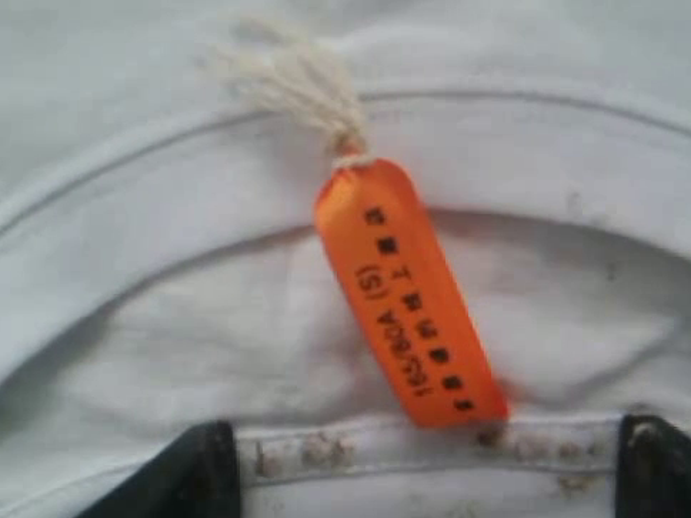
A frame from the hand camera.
A person stands in front of the camera, facing it. Which of their hands, right or left, is nearer to the T-shirt at (637, 153)? Format: JSON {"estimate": "left"}
With 12 o'clock as straight ahead, which is closer to the direction of the T-shirt at (637, 153) for a viewer in front of the camera looking back at it: 3 o'clock or 9 o'clock? Format: JSON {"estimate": "9 o'clock"}
